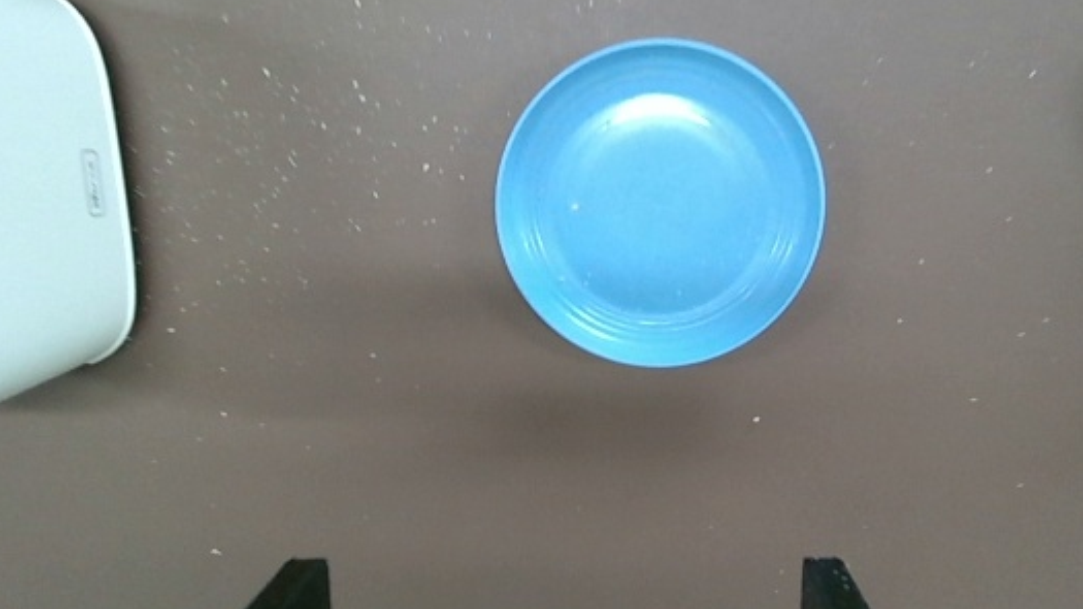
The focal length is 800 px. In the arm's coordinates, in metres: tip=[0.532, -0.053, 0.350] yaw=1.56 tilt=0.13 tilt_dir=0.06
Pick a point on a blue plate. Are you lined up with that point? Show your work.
Blue plate: pixel (661, 203)
Going straight down, the gripper lands at: (598, 253)
Gap right in the picture: about 0.040 m
Gap up in the picture: about 0.030 m
Picture right, in the arm's axes = (cos(yaw), sin(yaw)) = (cos(1.56), sin(1.56)) = (0.011, 1.000)
Picture up, in the arm's axes = (-sin(yaw), cos(yaw)) = (-1.000, 0.011)
Move = gap right * picture right + gap up * picture up = 0.040 * (0.011, 1.000) + 0.030 * (-1.000, 0.011) = (-0.030, 0.040) m
Target = tip + move = (0.532, -0.053) + (-0.030, 0.040) = (0.502, -0.013) m
Distance to move = sqrt((-0.030)^2 + 0.040^2) = 0.050 m
Lined up (within 0.02 m)? 0.050 >= 0.02, so no
